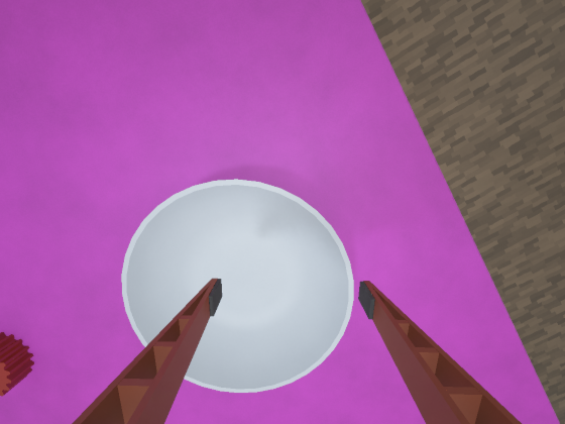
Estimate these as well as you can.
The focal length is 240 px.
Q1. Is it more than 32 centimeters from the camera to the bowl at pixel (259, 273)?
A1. no

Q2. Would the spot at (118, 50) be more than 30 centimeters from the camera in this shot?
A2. no

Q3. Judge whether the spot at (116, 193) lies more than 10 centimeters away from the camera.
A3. yes

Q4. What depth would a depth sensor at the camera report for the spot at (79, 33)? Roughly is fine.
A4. about 15 centimeters

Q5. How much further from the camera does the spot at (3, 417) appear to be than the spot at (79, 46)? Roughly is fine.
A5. about 5 centimeters

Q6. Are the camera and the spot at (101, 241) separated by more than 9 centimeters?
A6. yes

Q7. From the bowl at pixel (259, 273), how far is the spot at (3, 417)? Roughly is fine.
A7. about 27 centimeters

